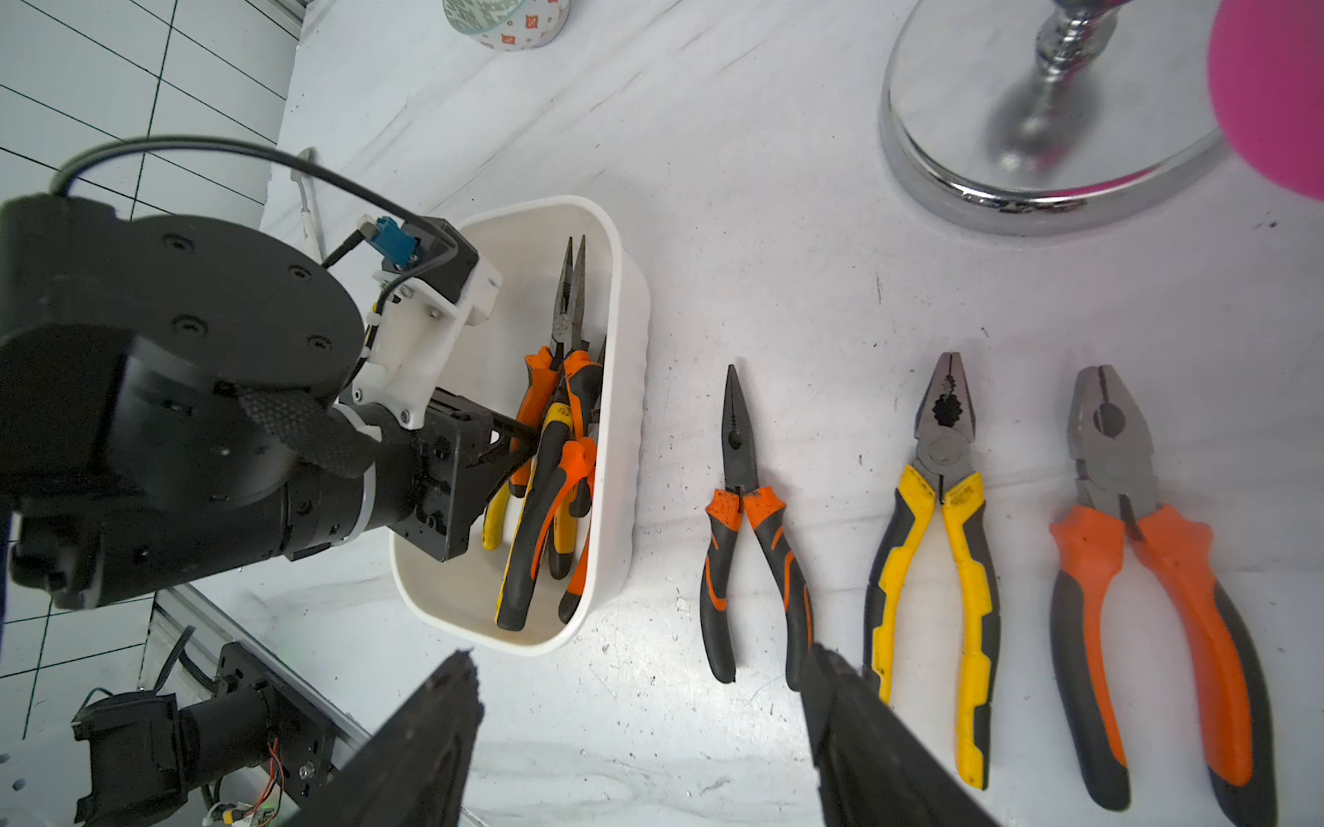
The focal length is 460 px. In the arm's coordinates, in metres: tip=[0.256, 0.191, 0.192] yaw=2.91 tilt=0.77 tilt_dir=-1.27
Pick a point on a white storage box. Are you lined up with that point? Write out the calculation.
White storage box: pixel (630, 300)
Where the gripper would land if lowered vertically: (784, 577)
Gap right in the image ≈ -0.073 m
Gap up in the image ≈ 0.140 m
Image right, in the arm's axes = (cos(yaw), sin(yaw)) = (cos(2.91), sin(2.91)) = (-0.973, 0.230)
Image up, in the arm's axes = (-sin(yaw), cos(yaw)) = (-0.230, -0.973)
Move = gap right · image right + gap up · image up = -0.073 · (-0.973, 0.230) + 0.140 · (-0.230, -0.973) = (0.039, -0.153) m
Goal = tip + move = (0.256, 0.191) + (0.039, -0.153) = (0.295, 0.038) m
Length of the move = √(0.039² + (-0.153)²) = 0.158 m
Lined up (within 0.02 m)? 0.158 ≥ 0.02, so no
